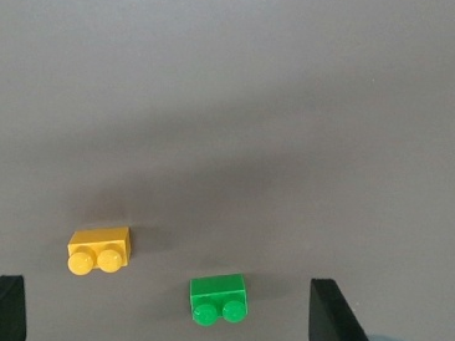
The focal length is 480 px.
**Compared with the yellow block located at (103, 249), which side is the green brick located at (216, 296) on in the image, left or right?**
right

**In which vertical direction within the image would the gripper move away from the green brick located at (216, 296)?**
up

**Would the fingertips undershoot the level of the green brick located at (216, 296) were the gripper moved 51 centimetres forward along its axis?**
no

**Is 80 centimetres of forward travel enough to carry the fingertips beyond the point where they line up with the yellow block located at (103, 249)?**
yes

